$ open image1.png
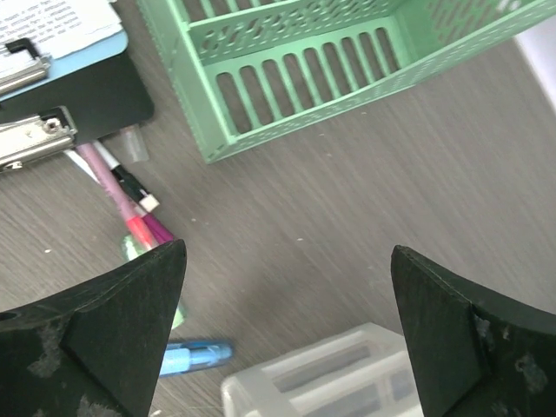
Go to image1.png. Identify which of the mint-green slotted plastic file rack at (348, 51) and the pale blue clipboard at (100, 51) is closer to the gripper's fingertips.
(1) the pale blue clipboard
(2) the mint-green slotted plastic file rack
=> 1
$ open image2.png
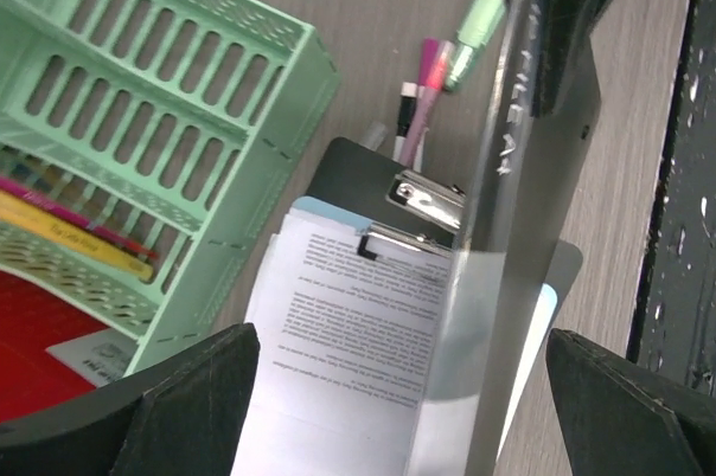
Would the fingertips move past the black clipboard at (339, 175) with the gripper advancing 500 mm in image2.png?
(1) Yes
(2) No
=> 1
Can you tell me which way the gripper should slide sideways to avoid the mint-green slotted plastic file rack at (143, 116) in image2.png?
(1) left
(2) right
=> 2
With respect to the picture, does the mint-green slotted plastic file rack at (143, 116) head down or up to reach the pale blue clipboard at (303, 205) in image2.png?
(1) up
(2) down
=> 2
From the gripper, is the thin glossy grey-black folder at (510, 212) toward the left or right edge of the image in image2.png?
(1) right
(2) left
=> 1
